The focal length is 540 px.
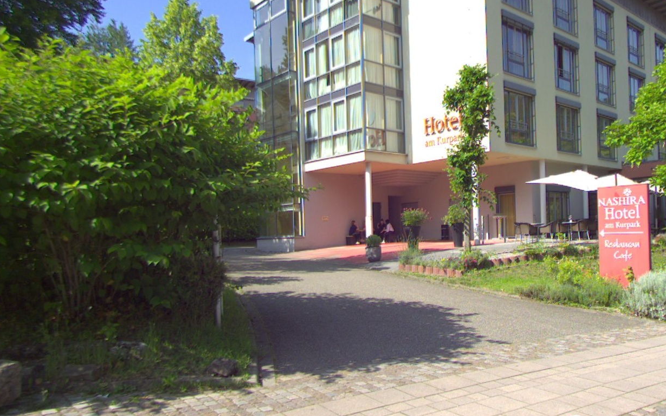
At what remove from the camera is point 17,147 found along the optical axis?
5.06m

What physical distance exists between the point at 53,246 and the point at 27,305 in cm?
93

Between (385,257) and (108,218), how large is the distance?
14.5 m

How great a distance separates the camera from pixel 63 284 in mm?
5960

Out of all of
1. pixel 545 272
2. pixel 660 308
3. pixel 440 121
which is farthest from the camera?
pixel 440 121

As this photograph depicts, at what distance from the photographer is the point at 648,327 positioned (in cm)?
834

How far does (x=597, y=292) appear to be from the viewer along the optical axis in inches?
409

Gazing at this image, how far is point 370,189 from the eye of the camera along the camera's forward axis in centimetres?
2956

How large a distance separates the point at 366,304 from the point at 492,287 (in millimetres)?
3870

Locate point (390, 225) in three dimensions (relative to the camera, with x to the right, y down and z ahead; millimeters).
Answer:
(3094, 875, 28184)

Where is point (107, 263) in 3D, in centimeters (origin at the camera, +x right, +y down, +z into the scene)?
(-244, 59, 607)

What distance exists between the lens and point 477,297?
11026mm

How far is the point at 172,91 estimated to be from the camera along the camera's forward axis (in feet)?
20.6

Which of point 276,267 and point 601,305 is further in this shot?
point 276,267

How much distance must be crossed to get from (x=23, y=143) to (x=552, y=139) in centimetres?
2339

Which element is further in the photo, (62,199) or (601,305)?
(601,305)

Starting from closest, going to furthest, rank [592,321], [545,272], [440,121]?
[592,321] → [545,272] → [440,121]

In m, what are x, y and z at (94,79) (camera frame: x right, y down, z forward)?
(-2.33, -1.21, 5.57)

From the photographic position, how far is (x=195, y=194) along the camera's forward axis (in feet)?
18.2

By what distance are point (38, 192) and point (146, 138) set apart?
102 centimetres

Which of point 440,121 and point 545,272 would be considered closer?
point 545,272

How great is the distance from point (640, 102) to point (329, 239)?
608 inches

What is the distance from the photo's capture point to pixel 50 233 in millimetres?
5679
